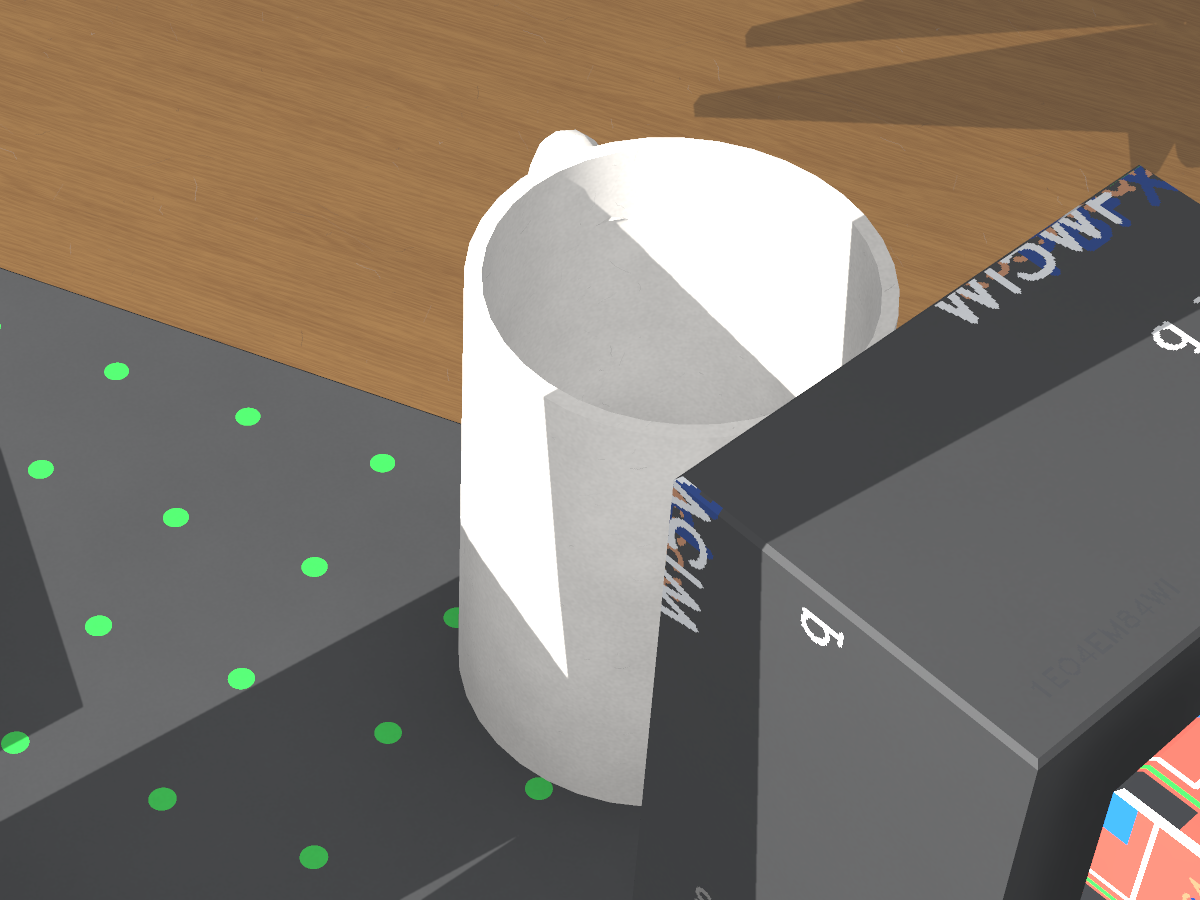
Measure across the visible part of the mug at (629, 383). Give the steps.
Actual size ≈ 12.0 cm
Opposite edges: (465, 692), (754, 150)
Size in pixels = √((754 − 465)² + (692 − 150)²) = 614 px
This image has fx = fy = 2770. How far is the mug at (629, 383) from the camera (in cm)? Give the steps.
Depth = focal length × actual size / size in pixels = 2770 × 12.0 / 614 = 54.1 cm
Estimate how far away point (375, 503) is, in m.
0.572
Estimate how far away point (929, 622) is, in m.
0.344
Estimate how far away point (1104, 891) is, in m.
0.342
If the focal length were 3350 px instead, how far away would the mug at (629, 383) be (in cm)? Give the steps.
Depth = focal length × actual size / size in pixels = 3350 × 12.0 / 614 = 65.5 cm
